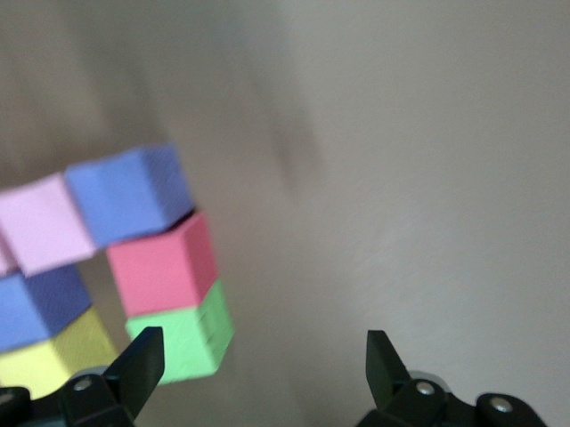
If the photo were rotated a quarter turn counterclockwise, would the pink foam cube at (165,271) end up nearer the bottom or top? bottom
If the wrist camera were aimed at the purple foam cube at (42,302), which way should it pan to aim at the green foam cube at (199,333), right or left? right
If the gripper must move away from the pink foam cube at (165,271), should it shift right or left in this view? right
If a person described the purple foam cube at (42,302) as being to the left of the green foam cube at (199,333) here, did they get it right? yes
